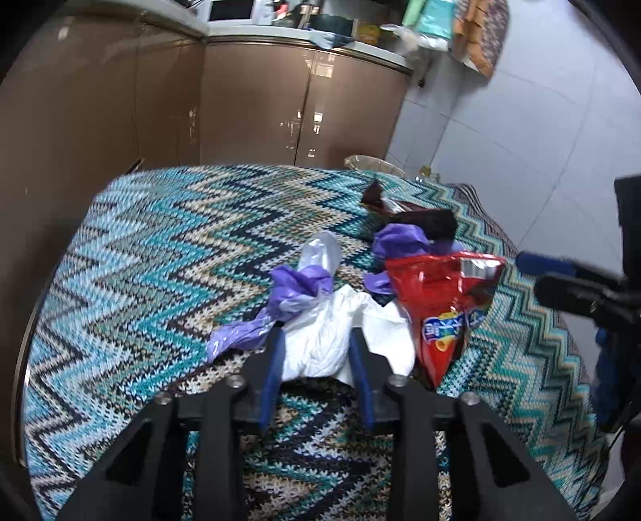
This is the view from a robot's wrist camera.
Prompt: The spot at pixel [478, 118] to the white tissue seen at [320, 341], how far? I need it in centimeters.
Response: ~104.3 cm

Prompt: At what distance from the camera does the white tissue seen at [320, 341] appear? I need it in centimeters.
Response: ~11.3 cm

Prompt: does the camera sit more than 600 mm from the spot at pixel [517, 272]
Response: nope

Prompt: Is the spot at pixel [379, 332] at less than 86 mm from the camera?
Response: nope

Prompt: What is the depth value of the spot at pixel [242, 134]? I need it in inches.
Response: ~35.9 in

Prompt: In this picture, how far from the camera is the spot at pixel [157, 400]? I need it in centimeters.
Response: ~6.1 cm

